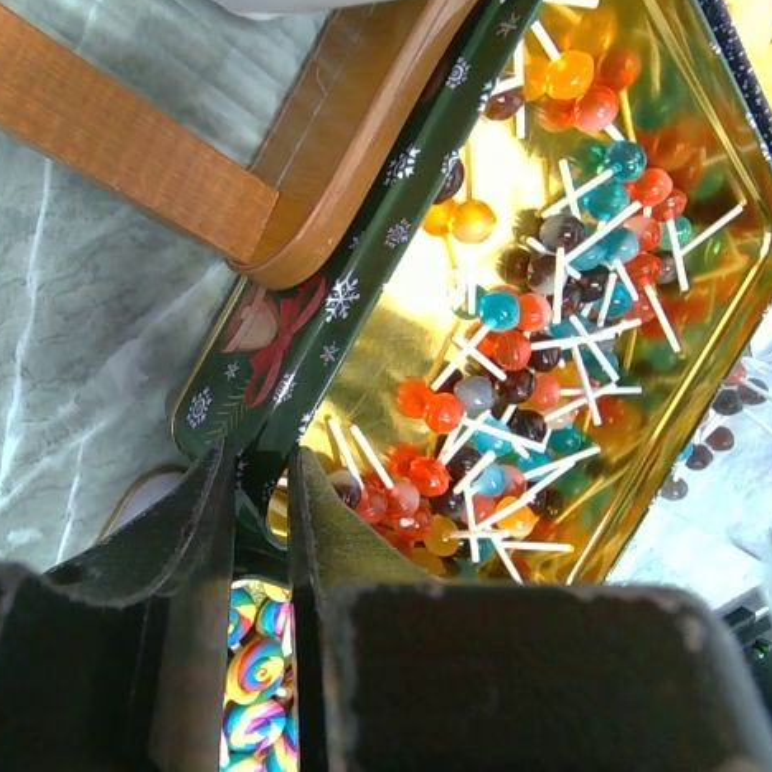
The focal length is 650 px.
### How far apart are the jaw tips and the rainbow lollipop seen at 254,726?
137 millimetres

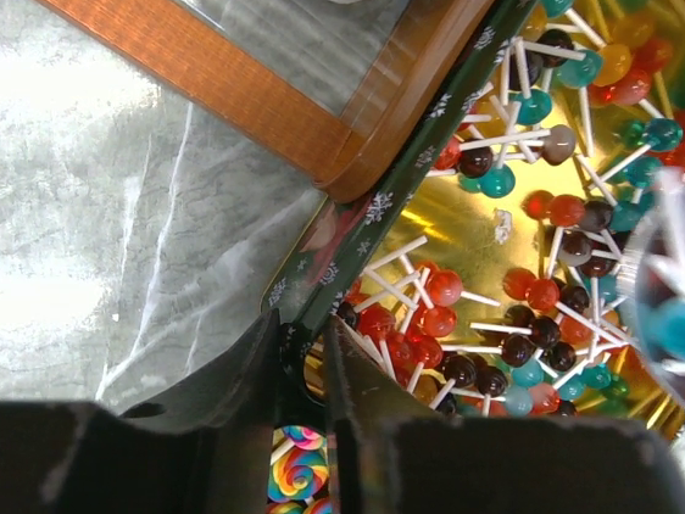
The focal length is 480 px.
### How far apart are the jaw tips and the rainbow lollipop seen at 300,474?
86 millimetres

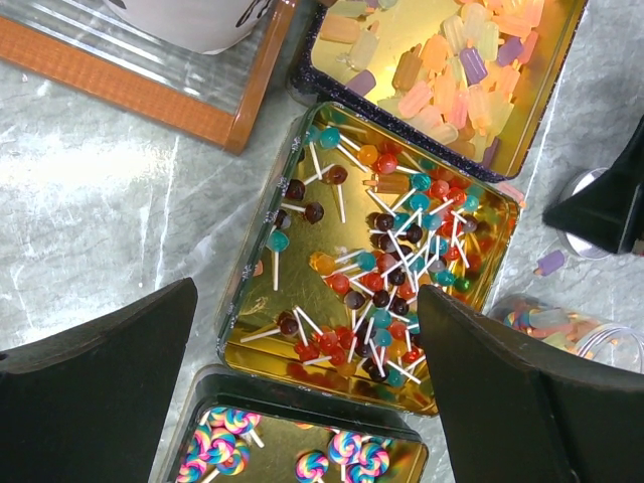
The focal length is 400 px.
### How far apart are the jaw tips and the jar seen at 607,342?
265 millimetres

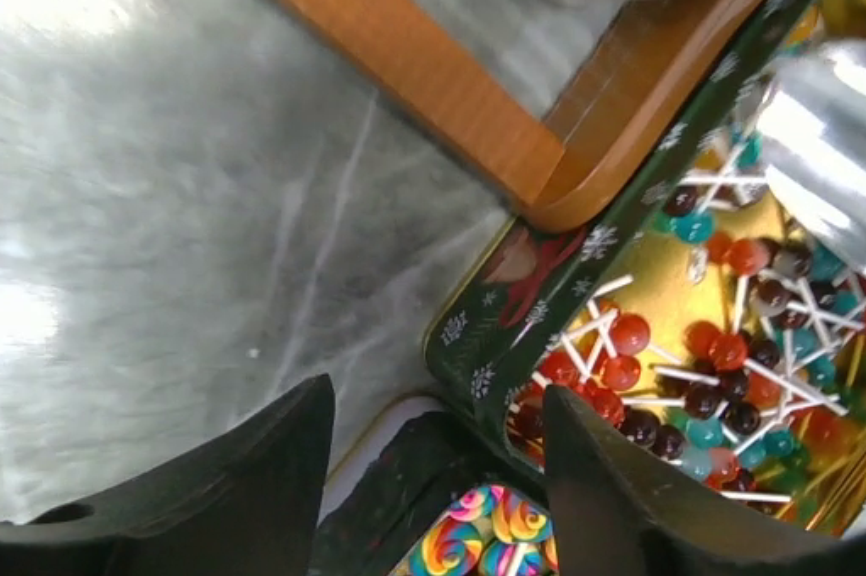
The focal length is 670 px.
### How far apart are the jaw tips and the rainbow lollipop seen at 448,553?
104 millimetres

